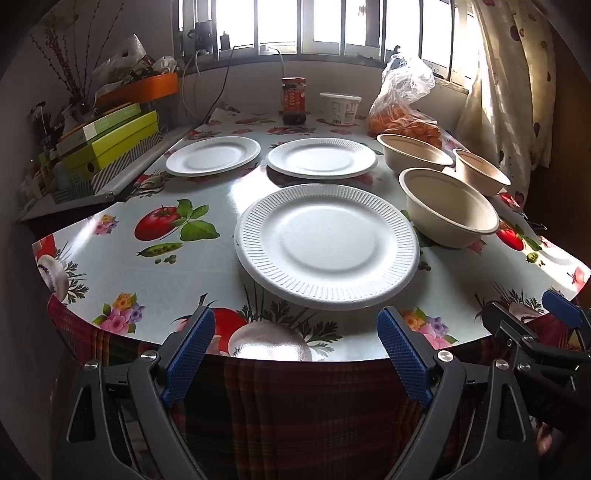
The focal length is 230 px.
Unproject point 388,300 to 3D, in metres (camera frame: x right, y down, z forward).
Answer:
(0.075, 0.042, 0.167)

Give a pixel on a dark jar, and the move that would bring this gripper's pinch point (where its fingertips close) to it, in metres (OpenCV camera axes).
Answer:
[294, 100], offset (0.003, -0.421, 0.373)

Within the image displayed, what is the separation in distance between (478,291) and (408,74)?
1.672 feet

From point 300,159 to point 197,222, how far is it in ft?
0.648

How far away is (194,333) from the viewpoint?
8.7 cm

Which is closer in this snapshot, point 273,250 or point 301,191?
point 273,250

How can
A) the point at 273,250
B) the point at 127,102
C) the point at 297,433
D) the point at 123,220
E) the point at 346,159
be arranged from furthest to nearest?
the point at 127,102 → the point at 346,159 → the point at 123,220 → the point at 273,250 → the point at 297,433

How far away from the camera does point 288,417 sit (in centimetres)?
12.4

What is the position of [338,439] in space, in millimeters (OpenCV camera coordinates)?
(32, 137, 117)

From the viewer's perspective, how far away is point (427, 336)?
5.36 inches

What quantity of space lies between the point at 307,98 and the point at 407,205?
2.034 feet

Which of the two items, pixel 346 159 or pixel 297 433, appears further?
pixel 346 159

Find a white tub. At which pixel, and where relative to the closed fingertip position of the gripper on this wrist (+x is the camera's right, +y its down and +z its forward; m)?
(340, 107), offset (0.124, -0.410, 0.384)

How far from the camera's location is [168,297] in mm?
171

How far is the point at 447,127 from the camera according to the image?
2.092 ft

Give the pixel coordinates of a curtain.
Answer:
(513, 81)

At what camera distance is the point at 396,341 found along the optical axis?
87 millimetres

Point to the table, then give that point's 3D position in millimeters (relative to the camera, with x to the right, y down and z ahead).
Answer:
(122,270), at (-184, 24, 191)

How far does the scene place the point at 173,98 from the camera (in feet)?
1.922

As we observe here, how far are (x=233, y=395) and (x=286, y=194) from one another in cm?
21.4

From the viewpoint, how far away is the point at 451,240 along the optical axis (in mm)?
191
